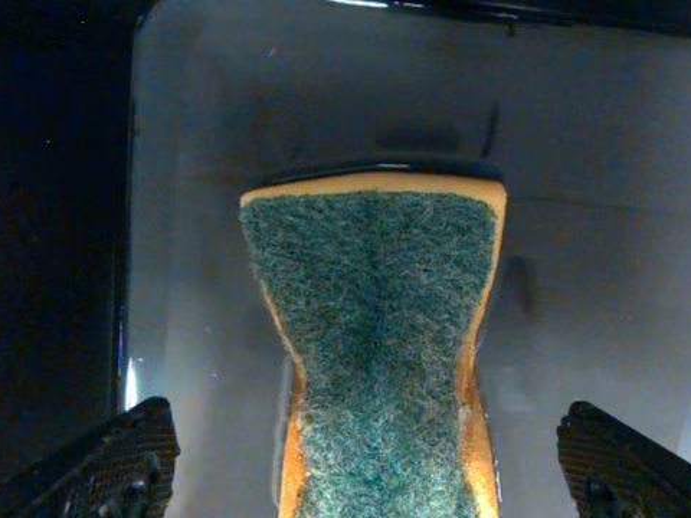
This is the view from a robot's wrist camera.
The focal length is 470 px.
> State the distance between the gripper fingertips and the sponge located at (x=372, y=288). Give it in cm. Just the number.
2.9
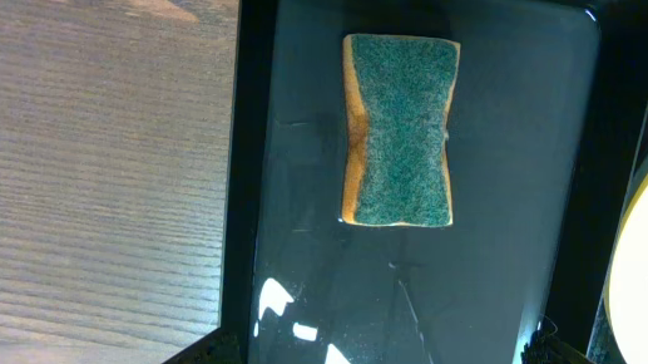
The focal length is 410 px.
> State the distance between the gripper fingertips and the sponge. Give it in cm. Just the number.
11.5
